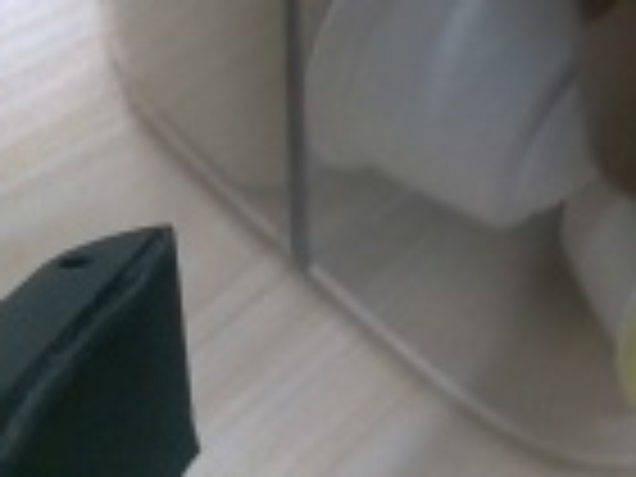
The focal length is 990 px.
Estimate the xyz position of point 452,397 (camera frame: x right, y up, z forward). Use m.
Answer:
(0.023, -0.027, 0.164)

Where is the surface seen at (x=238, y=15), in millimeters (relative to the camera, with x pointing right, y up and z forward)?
(-11, 31, 140)

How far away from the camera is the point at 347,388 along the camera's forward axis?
16.5cm

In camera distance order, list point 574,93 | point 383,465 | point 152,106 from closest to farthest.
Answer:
1. point 574,93
2. point 383,465
3. point 152,106

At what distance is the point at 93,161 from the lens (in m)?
0.190

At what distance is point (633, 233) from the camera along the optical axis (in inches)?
5.32

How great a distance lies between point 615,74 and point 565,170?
0.106 ft

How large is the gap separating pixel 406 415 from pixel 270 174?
45 mm

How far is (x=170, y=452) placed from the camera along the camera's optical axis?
9.6 cm

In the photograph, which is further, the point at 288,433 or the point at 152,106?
the point at 152,106

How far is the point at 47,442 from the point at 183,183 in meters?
0.116

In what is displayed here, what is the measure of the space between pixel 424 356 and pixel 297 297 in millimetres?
25

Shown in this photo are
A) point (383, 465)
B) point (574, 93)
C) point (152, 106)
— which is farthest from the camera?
point (152, 106)

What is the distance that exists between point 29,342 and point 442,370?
0.312 feet

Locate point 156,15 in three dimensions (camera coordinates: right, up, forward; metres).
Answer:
(-0.025, 0.036, 0.164)

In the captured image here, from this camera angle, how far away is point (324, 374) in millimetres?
166

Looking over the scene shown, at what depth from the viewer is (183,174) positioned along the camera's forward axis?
0.620ft

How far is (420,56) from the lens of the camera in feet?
0.414

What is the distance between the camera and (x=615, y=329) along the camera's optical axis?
141 mm

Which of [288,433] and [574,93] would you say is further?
[288,433]

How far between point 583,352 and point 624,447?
0.059 ft

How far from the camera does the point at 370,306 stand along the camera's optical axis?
0.169 m
